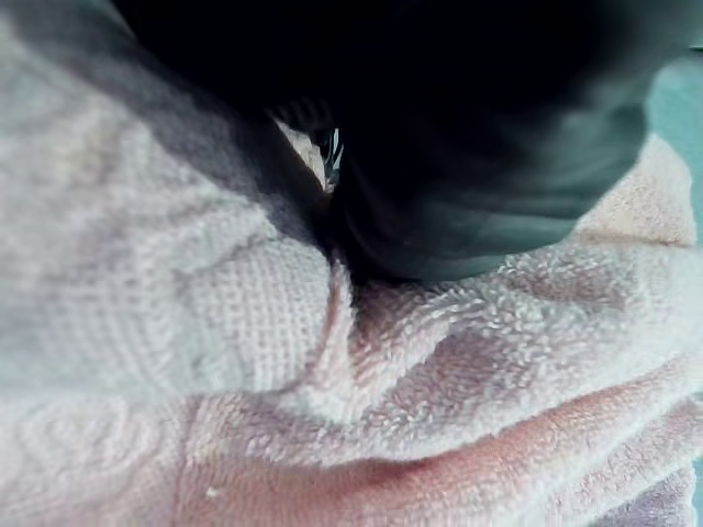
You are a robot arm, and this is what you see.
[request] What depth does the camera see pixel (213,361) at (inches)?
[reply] about 2.7 inches
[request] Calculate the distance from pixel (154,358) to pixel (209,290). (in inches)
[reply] about 0.6 inches
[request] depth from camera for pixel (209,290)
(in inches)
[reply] about 2.6 inches
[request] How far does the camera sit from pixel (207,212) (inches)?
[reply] about 2.7 inches
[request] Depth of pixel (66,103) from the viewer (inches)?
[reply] about 2.4 inches
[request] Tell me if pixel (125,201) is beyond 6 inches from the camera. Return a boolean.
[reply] false
